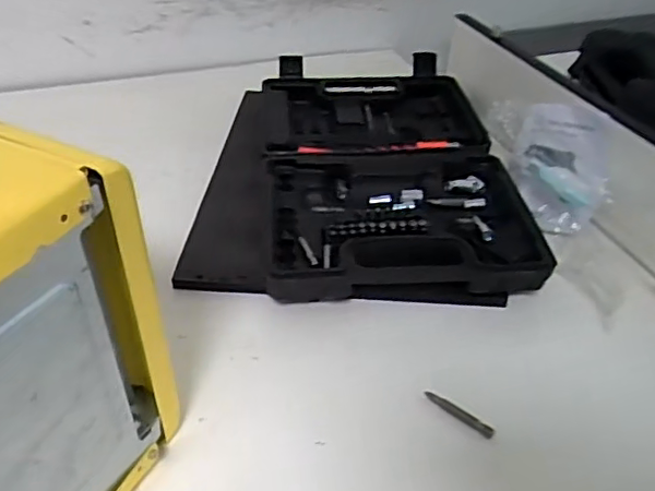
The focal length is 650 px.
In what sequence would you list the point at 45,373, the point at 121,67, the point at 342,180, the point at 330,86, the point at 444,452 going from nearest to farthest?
the point at 45,373 < the point at 444,452 < the point at 342,180 < the point at 330,86 < the point at 121,67

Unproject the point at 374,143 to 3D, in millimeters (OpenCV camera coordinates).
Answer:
(45, -97, 621)

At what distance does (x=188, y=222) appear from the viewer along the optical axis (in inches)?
21.56

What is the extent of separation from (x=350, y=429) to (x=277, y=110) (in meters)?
0.360

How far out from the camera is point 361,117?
26.49 inches

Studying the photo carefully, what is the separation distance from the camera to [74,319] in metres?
0.276

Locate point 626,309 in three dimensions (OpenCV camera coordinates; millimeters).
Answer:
(216, 46, 473)

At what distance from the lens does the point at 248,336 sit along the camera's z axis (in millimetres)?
455

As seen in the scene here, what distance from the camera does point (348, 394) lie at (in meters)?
0.413

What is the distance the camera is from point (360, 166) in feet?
1.872

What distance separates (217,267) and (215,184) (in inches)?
4.60

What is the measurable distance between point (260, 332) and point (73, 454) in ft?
0.580

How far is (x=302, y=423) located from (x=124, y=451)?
10.7 cm

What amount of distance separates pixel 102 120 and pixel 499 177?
16.64 inches

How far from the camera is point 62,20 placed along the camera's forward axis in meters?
0.737

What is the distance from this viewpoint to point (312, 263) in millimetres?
465

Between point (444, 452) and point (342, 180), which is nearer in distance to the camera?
point (444, 452)

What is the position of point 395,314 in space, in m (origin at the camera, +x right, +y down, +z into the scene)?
(0.050, 0.051, 0.481)

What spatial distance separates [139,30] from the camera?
769 millimetres

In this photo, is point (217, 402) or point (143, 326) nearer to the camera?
point (143, 326)

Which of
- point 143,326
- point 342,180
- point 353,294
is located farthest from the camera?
point 342,180

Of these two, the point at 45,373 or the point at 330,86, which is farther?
the point at 330,86

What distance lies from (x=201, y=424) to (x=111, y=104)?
458 millimetres
